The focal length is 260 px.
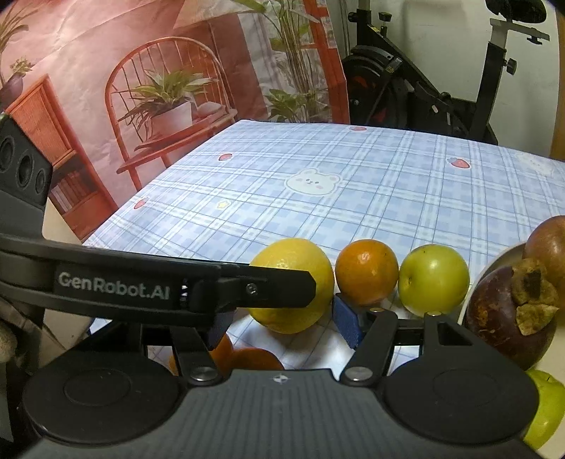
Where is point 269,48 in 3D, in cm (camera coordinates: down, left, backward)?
(-66.3, 4.0, -76.7)

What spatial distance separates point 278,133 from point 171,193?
208 millimetres

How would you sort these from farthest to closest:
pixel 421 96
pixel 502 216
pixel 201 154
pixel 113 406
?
pixel 421 96 → pixel 201 154 → pixel 502 216 → pixel 113 406

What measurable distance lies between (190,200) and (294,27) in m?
0.85

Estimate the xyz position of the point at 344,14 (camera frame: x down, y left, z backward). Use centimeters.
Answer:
(-118.0, -33.7, -101.5)

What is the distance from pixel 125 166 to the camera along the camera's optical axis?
747mm

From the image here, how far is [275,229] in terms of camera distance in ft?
0.82

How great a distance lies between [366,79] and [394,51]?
20.2 centimetres

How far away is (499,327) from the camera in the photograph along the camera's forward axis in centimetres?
8.5

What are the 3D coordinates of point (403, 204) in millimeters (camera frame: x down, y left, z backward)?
(-30, -115, -231)

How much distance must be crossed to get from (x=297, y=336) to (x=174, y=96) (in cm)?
82.8

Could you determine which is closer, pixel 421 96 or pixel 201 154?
pixel 201 154

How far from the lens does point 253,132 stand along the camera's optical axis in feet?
1.57

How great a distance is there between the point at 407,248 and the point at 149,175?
2.800 feet

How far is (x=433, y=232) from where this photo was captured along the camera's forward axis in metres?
0.20

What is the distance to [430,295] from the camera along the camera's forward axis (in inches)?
4.87

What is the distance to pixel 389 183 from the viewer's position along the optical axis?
0.26 m

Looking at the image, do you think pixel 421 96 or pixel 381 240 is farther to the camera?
pixel 421 96

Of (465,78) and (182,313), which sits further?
(465,78)

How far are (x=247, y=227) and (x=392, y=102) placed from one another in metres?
0.98

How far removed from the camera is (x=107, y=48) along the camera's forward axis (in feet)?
1.68

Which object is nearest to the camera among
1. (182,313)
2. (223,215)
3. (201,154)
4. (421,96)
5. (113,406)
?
(113,406)

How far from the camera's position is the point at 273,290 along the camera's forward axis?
10.5 cm
